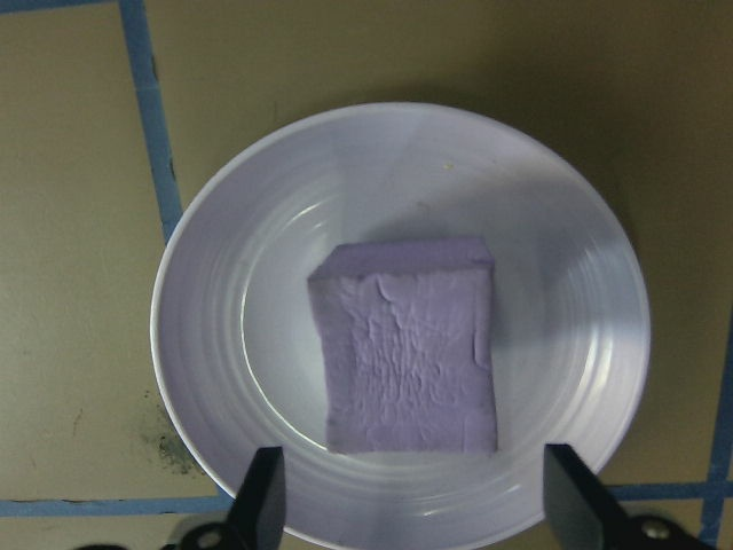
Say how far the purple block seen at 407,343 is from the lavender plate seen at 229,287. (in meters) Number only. 0.093
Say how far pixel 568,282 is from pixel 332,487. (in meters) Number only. 0.147
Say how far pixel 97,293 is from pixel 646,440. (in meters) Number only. 0.264
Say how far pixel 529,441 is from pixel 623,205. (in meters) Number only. 0.113
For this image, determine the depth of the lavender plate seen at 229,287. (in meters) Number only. 0.228
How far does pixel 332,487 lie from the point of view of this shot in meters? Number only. 0.256
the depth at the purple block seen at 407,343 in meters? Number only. 0.174
